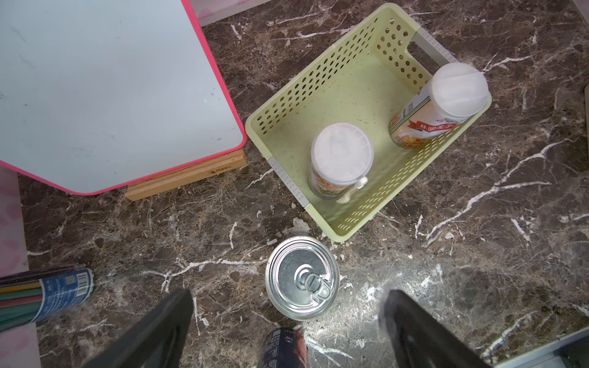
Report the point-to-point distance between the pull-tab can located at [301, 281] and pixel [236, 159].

0.186 metres.

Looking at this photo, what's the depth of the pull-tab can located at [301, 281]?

0.238 metres.

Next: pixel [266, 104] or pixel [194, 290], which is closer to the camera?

Pixel [266, 104].

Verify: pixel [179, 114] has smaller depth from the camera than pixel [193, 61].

Nope.

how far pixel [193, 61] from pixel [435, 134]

0.324 metres.

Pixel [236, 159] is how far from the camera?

0.314 metres.

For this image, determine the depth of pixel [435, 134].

0.298 metres.

